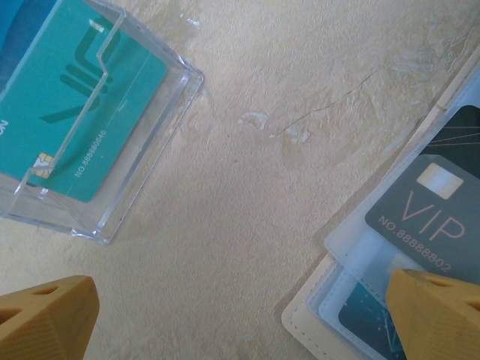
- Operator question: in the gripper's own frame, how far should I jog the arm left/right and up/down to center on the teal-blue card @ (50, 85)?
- Left by 88 millimetres; up by 51 millimetres.
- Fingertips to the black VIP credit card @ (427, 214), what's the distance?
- 68 millimetres.
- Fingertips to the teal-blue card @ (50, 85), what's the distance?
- 124 millimetres.
